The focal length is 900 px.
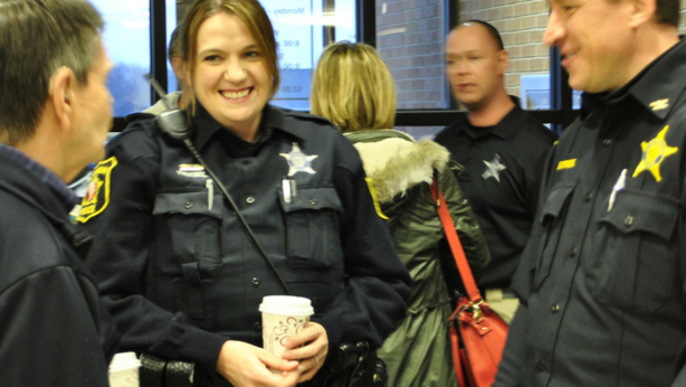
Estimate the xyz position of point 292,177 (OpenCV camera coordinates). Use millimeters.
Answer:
(-110, -35, 1942)

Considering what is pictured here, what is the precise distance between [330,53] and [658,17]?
159 centimetres

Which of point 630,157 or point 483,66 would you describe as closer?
point 630,157

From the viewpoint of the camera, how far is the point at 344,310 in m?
1.91

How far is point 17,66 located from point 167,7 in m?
2.69

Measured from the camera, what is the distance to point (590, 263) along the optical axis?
1.51 meters

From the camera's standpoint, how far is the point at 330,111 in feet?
9.85

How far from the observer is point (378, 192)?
2.79m

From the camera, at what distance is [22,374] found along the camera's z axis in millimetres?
998

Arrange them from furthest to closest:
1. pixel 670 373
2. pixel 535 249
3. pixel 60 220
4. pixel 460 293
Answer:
pixel 460 293 > pixel 535 249 > pixel 670 373 > pixel 60 220

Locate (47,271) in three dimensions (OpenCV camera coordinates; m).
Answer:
(-0.34, 0.09, 1.02)

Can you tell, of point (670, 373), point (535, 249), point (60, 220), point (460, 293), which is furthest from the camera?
point (460, 293)

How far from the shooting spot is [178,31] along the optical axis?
2258mm

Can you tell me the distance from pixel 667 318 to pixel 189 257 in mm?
930

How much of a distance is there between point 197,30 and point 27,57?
846 mm

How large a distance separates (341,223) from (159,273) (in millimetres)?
418

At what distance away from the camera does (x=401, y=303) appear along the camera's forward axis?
2015mm

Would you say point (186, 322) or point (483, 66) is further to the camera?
point (483, 66)

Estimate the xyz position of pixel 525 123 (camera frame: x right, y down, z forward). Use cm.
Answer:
(70, -27, 347)

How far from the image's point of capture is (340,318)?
1.89 m

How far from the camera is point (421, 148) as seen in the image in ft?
9.39

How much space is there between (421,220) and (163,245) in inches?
47.3

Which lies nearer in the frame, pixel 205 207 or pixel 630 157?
pixel 630 157
